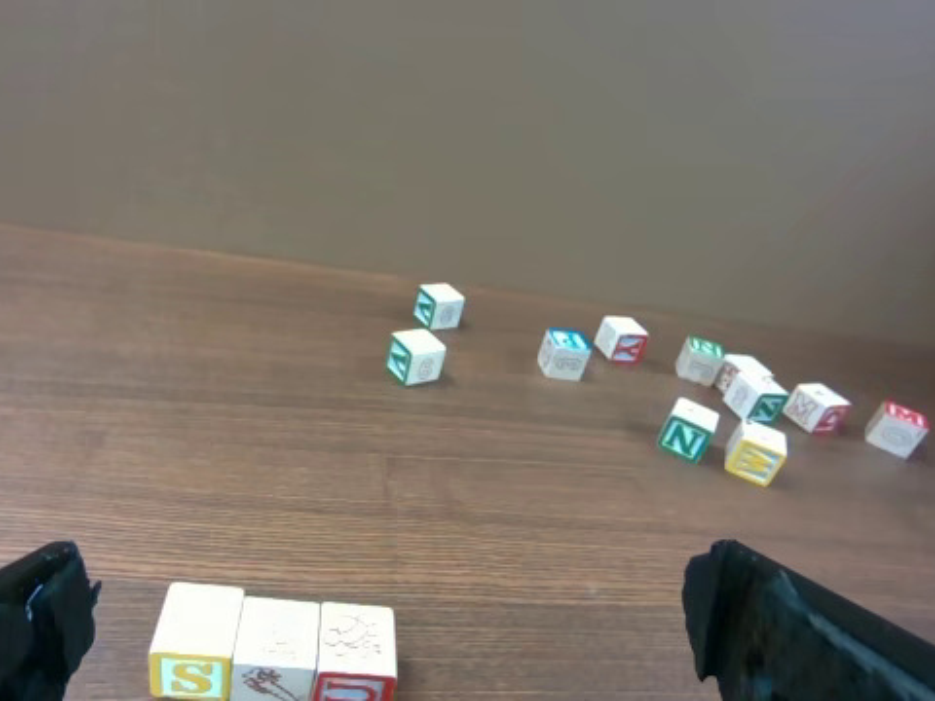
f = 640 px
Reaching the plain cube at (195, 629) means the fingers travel 7 centimeters to the left, 12 centimeters down and 9 centimeters forward.
